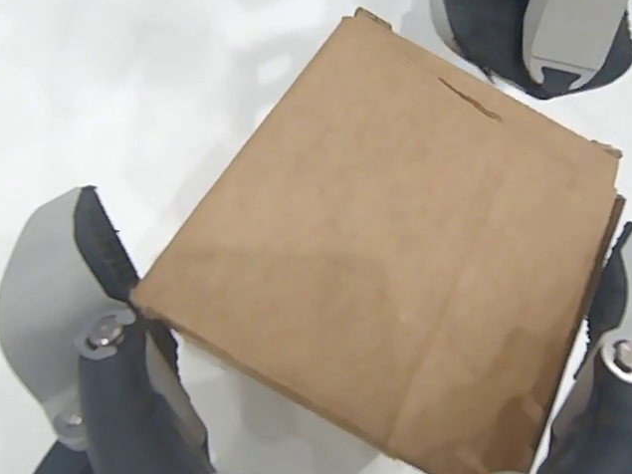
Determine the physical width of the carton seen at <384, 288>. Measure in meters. 0.081 m.
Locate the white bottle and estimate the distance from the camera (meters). White bottle not visible.
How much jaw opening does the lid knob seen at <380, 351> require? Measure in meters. No lid knob in view.
